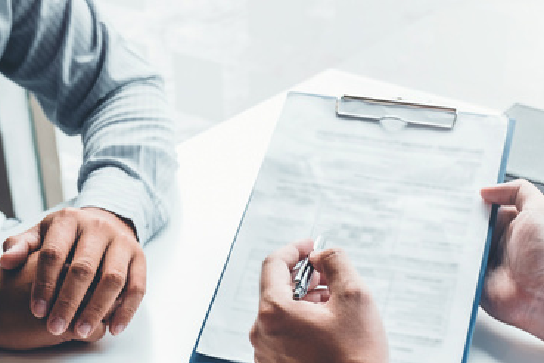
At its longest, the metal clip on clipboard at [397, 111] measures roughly 12.0 cm.
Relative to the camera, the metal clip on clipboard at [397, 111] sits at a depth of 112.0 cm.
